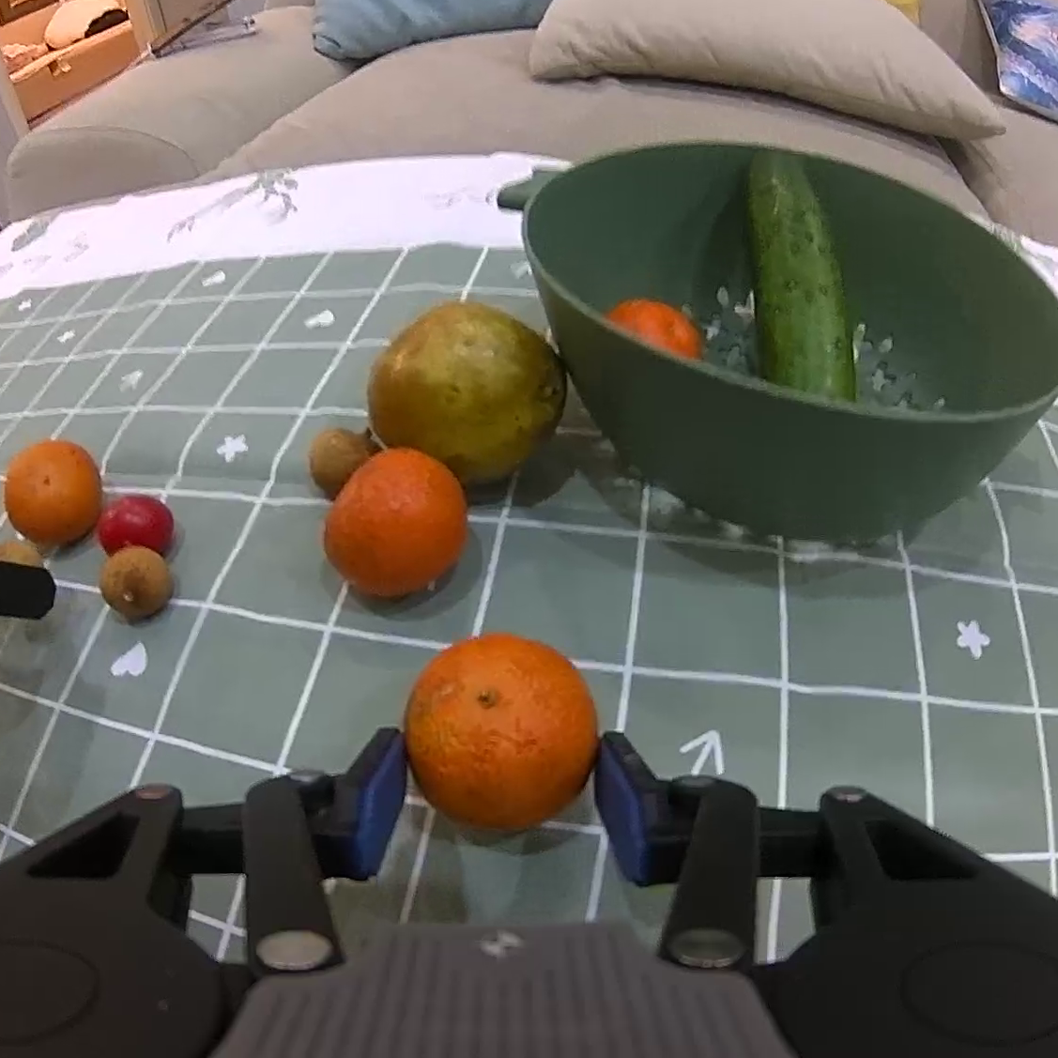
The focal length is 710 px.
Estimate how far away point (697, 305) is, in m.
0.306
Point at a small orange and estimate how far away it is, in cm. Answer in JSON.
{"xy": [498, 726], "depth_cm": 13.8}
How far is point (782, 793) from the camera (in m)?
0.180
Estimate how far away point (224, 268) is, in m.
0.392
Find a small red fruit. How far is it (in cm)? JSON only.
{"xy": [138, 518], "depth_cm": 23.9}
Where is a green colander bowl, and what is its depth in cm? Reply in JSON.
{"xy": [973, 348], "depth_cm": 23.3}
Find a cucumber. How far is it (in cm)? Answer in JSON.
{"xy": [805, 348], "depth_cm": 22.3}
